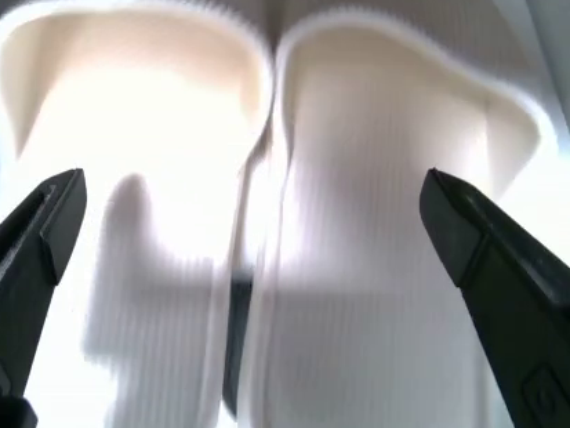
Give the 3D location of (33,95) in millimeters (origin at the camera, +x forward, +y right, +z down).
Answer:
(150, -89, -42)

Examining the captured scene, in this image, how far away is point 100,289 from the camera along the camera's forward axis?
135 mm

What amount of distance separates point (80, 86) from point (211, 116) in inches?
1.92

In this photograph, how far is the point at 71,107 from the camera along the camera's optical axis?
15.4cm

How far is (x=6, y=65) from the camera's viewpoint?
0.450 ft

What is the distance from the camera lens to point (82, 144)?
0.151m

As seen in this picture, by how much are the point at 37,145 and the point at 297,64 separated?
0.320 ft

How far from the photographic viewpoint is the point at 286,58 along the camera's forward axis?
0.539 feet

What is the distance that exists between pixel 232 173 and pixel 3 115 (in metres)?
0.081

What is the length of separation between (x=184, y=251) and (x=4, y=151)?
0.074m

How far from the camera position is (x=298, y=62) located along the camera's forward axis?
0.167 meters

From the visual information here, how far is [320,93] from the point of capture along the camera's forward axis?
16.6 cm

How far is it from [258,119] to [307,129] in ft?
0.057

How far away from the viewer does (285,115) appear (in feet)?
0.528

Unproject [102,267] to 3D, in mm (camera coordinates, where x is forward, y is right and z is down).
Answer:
(137, -57, 17)

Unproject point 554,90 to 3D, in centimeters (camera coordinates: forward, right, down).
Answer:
(22.2, 12.1, -5.6)

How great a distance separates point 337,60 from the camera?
17.0 cm
